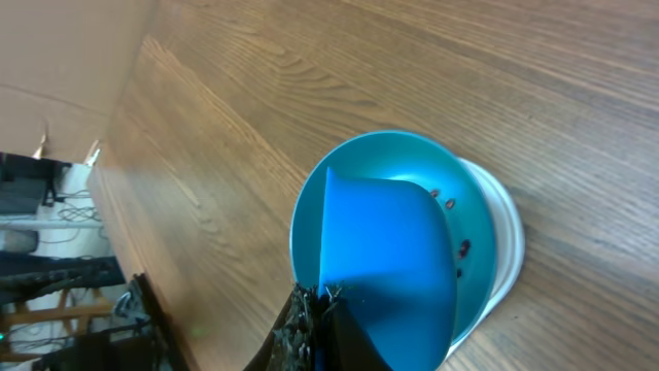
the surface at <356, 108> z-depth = 396 mm
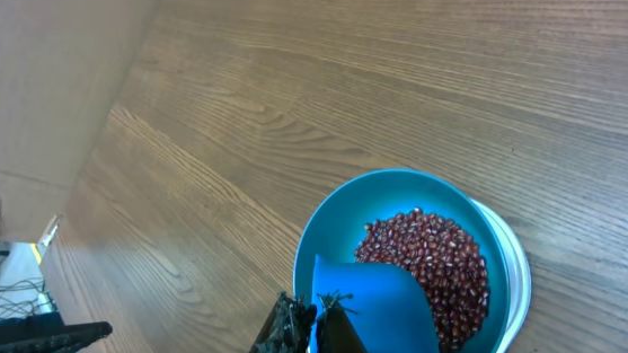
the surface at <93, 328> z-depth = 236 mm
